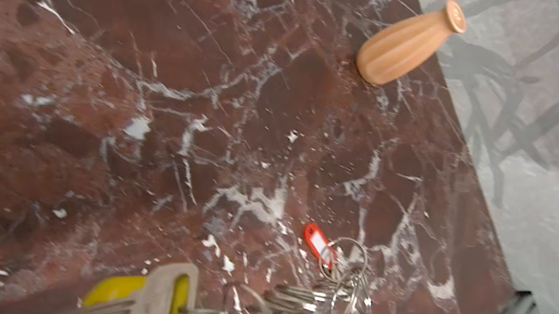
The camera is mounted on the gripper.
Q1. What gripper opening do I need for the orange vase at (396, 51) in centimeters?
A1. approximately 5.3 cm

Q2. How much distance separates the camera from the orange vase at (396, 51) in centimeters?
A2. approximately 44.6 cm

